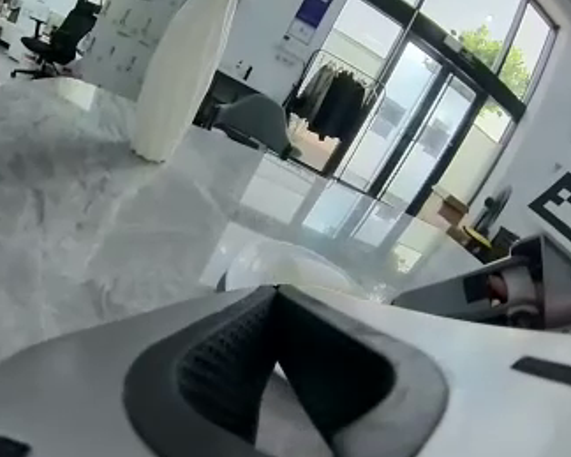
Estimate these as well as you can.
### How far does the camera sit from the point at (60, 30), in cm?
193.0 cm

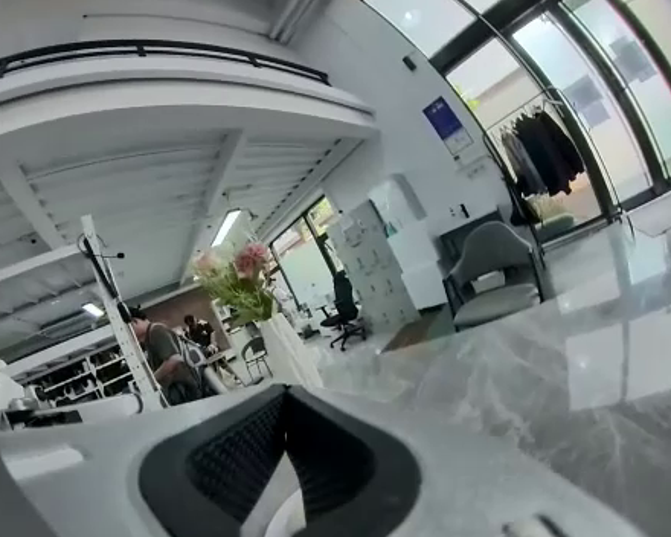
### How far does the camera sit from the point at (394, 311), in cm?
324.5 cm

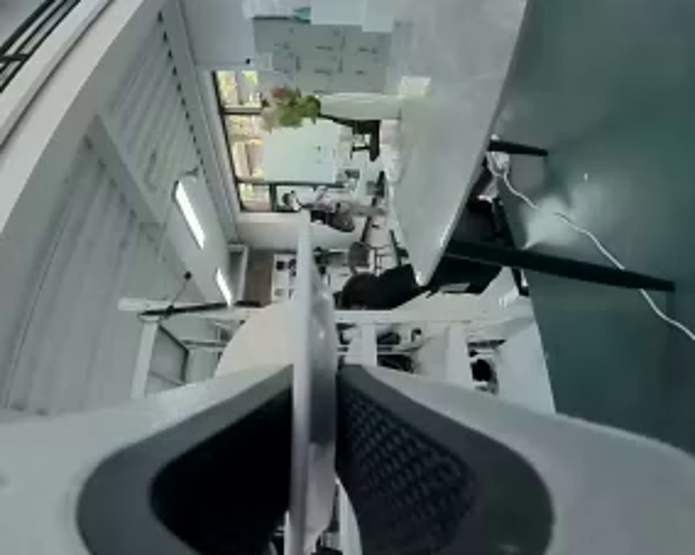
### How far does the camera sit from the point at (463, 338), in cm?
153.1 cm

